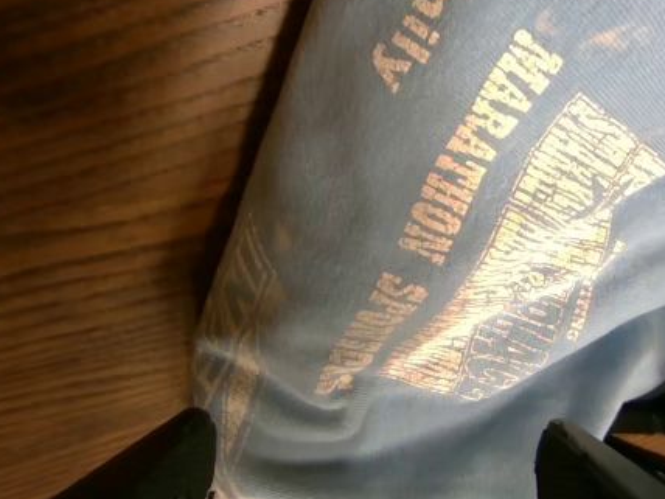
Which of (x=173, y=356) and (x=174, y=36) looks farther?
(x=173, y=356)

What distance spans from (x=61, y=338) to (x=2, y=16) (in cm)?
8.7

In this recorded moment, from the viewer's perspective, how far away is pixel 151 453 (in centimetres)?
7.5

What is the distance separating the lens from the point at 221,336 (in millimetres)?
141

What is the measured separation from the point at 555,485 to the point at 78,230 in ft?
0.426

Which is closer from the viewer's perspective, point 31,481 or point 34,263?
point 34,263

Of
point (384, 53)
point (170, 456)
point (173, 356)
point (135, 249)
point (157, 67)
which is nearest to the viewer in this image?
point (170, 456)

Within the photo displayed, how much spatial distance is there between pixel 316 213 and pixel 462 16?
5.3cm

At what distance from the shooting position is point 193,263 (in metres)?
0.154

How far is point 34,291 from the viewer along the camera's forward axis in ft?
0.484

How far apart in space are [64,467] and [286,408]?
0.092 meters

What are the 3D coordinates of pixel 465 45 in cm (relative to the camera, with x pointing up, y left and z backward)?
(4.2, -2.8, -10.3)

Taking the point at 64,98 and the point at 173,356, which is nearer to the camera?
the point at 64,98

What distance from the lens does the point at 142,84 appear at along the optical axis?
5.01 inches

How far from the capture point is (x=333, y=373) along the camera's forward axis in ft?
0.468

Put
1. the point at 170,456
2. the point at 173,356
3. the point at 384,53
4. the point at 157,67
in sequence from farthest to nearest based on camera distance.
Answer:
the point at 173,356
the point at 157,67
the point at 384,53
the point at 170,456

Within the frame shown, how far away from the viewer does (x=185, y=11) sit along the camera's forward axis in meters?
0.122

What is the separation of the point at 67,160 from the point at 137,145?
0.056 feet

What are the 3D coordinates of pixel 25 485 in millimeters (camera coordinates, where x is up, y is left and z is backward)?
(-81, 105, -182)

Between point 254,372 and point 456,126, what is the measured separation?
0.084 m

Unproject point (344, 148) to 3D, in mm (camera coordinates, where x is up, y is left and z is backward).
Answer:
(23, -3, -114)

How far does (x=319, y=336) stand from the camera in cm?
13.5

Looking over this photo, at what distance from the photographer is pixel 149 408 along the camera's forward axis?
178 millimetres
